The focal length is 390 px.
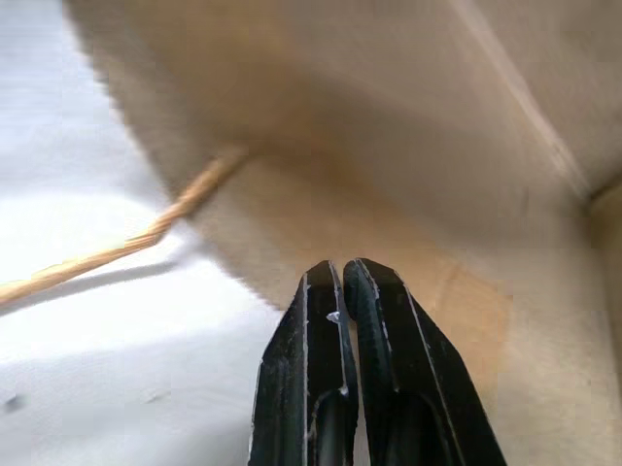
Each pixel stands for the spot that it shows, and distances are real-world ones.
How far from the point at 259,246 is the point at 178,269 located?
21mm

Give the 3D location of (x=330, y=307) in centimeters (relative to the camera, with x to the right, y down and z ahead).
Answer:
(0.5, 1.4, 7.3)

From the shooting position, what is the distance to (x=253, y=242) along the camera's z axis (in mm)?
92

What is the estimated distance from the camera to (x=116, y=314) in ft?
0.31

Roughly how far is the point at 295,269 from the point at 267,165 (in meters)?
0.03

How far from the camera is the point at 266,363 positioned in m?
0.07

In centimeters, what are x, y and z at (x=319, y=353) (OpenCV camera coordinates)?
(0.2, 2.0, 6.3)

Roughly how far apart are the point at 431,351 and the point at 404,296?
0.044ft

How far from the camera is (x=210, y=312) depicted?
96mm

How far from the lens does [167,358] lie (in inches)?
3.79

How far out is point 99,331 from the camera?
9.2 cm

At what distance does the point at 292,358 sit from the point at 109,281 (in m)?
0.06

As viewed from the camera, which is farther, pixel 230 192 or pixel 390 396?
pixel 230 192

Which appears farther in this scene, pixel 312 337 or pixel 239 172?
pixel 239 172

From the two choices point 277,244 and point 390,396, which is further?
point 277,244

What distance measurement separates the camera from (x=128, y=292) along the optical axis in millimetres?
98

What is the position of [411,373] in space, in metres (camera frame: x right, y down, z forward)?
(0.017, 0.023, 0.061)

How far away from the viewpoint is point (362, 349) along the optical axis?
2.98 inches

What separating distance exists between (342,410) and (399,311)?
22 millimetres

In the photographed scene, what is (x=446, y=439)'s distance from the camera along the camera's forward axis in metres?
0.05
